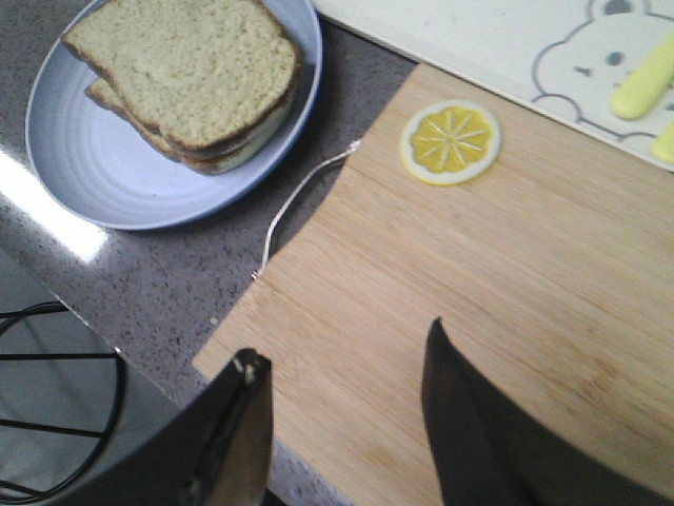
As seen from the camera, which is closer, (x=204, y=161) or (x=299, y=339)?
(x=299, y=339)

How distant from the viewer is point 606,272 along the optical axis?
0.270 m

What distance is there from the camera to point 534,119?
0.306 metres

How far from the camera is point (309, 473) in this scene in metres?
0.288

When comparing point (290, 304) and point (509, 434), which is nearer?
point (509, 434)

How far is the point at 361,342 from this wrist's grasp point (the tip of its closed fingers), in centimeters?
17.4

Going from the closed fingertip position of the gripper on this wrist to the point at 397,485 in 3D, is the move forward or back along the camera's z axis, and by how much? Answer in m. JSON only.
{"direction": "forward", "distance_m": 0.145}

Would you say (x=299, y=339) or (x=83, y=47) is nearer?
(x=299, y=339)

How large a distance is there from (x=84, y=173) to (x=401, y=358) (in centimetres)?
27.1

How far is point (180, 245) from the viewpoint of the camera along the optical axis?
1.170 feet

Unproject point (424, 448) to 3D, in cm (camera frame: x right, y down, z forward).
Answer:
(4.6, 10.5, 26.4)

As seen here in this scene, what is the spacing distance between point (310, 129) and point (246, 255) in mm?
98

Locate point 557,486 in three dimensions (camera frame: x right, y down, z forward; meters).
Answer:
(0.027, 0.029, 0.062)

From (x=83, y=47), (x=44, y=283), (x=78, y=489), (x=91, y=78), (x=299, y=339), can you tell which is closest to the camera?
(x=78, y=489)

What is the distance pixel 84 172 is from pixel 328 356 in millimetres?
236

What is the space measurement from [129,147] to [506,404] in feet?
1.211

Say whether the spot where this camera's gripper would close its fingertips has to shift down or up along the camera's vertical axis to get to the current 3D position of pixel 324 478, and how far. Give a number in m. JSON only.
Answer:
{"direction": "down", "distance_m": 0.091}

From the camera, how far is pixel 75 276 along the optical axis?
14.52 inches

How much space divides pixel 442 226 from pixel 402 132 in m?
0.066

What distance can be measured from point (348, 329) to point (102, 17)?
10.29 inches

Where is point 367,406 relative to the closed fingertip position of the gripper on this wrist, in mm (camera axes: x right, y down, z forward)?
(15, 56, 160)

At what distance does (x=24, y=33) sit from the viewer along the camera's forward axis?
46.4 centimetres

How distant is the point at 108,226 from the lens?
33.7cm

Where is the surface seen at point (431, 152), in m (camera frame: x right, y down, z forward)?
(0.058, -0.053, 0.311)

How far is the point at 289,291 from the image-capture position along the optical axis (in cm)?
30.8

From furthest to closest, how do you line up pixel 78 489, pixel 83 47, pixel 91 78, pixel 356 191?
pixel 91 78
pixel 83 47
pixel 356 191
pixel 78 489

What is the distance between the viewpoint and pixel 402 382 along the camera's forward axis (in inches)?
10.87
